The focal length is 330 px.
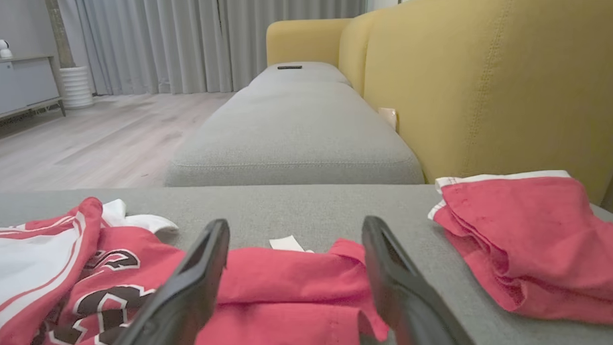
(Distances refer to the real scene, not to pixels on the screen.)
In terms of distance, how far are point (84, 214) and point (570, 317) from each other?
1.328 feet

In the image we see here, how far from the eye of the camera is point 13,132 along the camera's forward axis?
7.535 ft

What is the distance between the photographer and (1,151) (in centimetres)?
188.2

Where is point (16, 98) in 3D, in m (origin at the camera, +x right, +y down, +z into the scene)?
(-2.072, -0.538, 2.271)

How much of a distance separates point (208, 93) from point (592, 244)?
385.6 cm

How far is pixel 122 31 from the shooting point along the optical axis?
3.551 meters

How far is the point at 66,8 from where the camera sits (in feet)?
10.685

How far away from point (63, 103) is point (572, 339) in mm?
3654

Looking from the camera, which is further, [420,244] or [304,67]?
[304,67]

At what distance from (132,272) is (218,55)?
375.6 cm

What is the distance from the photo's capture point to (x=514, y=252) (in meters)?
0.238

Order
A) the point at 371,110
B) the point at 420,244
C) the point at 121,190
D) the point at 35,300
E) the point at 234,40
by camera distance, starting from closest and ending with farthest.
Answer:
the point at 35,300, the point at 420,244, the point at 121,190, the point at 371,110, the point at 234,40

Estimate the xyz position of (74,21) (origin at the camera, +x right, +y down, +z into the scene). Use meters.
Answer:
(-2.406, -1.570, 3.409)

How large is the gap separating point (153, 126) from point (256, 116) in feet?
5.748

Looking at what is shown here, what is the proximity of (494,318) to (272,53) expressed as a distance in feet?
9.564

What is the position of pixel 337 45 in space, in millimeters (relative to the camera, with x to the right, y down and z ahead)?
(243, -1006, 2753)

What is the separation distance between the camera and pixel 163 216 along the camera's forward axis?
37.0 cm

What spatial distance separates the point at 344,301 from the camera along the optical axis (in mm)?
232

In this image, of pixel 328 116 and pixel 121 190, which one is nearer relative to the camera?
pixel 121 190

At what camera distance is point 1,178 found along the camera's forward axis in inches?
58.91

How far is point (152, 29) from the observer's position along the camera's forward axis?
3.555 metres

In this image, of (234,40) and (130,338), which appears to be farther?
(234,40)

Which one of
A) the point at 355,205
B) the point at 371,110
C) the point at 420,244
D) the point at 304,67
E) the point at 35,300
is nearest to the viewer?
the point at 35,300
